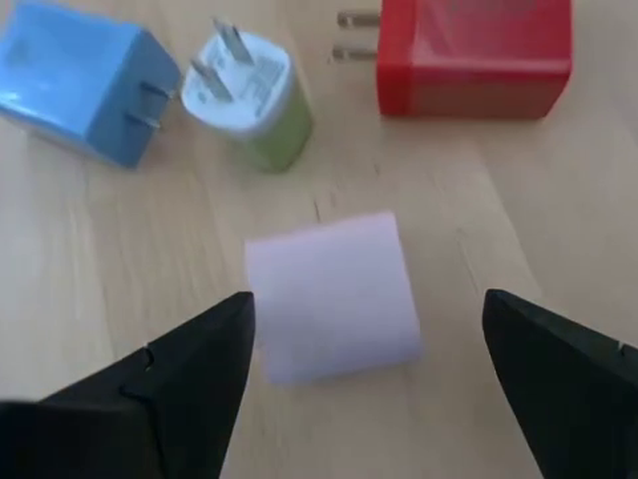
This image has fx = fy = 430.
In the wrist camera's frame, what's the left/right, up/down and forward/back translation from the green plug @ (249, 99) to the pink block @ (332, 300)?
Answer: right 24 mm, down 56 mm, back 6 mm
is the green plug narrow enough for a gripper opening of 67 mm? Answer yes or no.
Answer: yes
